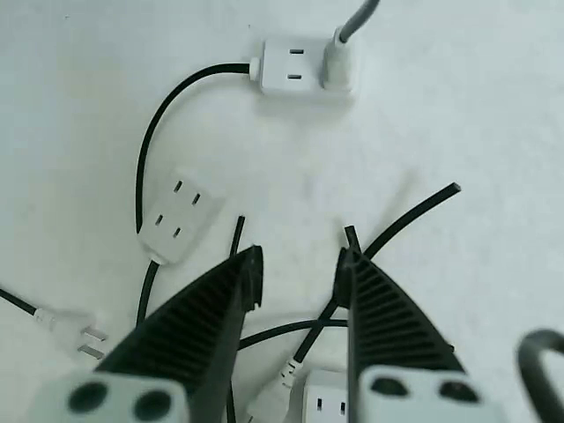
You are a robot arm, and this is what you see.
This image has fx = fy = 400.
### Viewing this photo upside down, on which side of the white plastic outlet socket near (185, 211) does the white plug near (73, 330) appear: left or right?
a: right
b: left
a

### Relative to the white plastic outlet socket, is the camera's pointing error a leftward one?
a: no
b: yes
a

### If you slide a sheet of paper down over the printed photo from its top edge, which of the white plastic outlet socket or the white plug gets hidden first?
a: the white plastic outlet socket
b: the white plug
a

### What sign is the white plug's horizontal offset from centre if leftward counts as positive, negative or positive?
a: negative
b: positive
b

